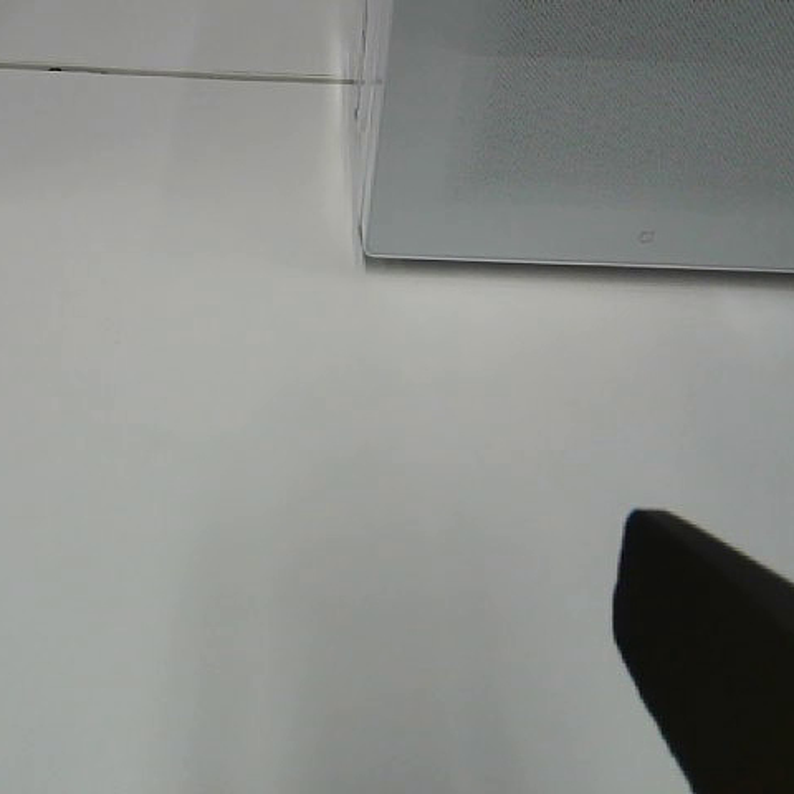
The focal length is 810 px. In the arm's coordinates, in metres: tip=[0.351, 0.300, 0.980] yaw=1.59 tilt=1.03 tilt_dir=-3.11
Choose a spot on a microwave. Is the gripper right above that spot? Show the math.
Microwave: at (599, 133)
Spot straight below the gripper: below the image
Gap right in the image ≈ 0.169 m
Gap up in the image ≈ 0.333 m
Image right, in the arm's axes = (cos(yaw), sin(yaw)) = (cos(1.59), sin(1.59)) = (-0.019, 1.000)
Image up, in the arm's axes = (-sin(yaw), cos(yaw)) = (-1.000, -0.019)
Move = gap right * image right + gap up * image up = 0.169 * (-0.019, 1.000) + 0.333 * (-1.000, -0.019) = (-0.336, 0.163) m
Target = tip + move = (0.351, 0.300) + (-0.336, 0.163) = (0.015, 0.463) m
Distance to move = sqrt((-0.336)^2 + 0.163^2) = 0.373 m
Lined up (within 0.02 m)? 0.373 >= 0.02, so no
